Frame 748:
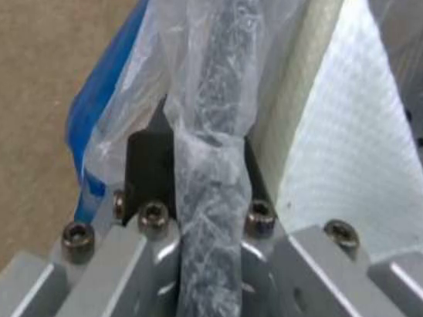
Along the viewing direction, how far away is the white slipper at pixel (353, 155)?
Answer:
13.9 centimetres
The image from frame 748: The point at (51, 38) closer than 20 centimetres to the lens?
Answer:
nope
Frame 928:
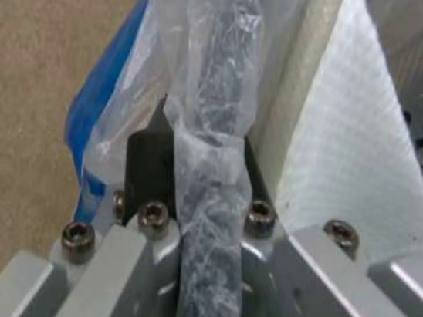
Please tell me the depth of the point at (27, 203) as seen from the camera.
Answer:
39.4 centimetres
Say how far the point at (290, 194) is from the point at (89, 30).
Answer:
42.5 centimetres
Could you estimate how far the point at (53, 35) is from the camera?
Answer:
46.8 centimetres
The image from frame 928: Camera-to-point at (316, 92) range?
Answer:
12.1 centimetres
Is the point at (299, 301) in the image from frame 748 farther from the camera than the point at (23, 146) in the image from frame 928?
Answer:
nope
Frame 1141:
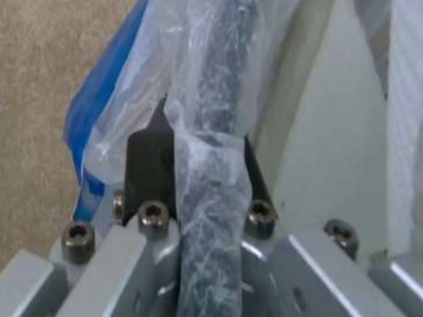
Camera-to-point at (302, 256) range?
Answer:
8.8 centimetres
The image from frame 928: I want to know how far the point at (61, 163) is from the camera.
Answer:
41.7 centimetres
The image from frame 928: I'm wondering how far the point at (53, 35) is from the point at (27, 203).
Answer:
17.6 centimetres
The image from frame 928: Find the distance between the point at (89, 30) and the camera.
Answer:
48.5 centimetres
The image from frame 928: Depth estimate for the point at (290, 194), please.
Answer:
12.9 centimetres
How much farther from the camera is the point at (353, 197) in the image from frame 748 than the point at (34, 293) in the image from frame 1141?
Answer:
7.5 centimetres
